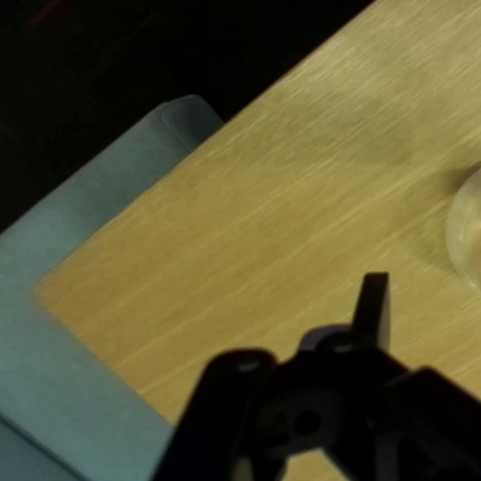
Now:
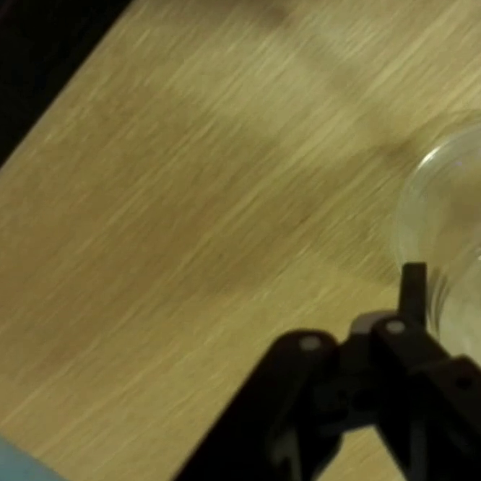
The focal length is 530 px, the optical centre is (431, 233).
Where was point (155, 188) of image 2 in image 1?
[282, 198]
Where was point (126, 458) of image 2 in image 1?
hidden
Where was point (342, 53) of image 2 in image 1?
[438, 120]
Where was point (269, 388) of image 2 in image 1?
on the gripper
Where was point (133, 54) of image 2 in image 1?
[288, 103]
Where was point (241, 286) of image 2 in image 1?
[331, 277]
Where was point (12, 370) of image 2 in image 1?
[139, 323]
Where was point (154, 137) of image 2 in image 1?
[290, 162]
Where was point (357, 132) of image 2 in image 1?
[438, 176]
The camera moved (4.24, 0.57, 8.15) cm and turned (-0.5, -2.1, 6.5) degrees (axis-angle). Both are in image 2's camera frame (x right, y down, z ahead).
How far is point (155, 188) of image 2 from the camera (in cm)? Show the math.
Same point in image 1: (282, 198)
Lens distortion: small
With the camera's turn undone = (282, 198) rotated by (0.5, 2.1, -6.5) degrees = (299, 210)
Shift in x = 299 - 155 = 144 px
Pixels from centre = 299 - 431 = -132 px
Depth = (focal length * move right - pixels from centre * move ahead) / shift = (530 * 4.24 - (-132) * 8.15) / 144 = (2247.2 - (-1075.8)) / 144 = 3323 / 144 = 23.1 cm
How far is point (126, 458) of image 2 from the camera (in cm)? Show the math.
Same point in image 1: hidden, so can't triangulate
Estimated depth ≈ 29.0 cm
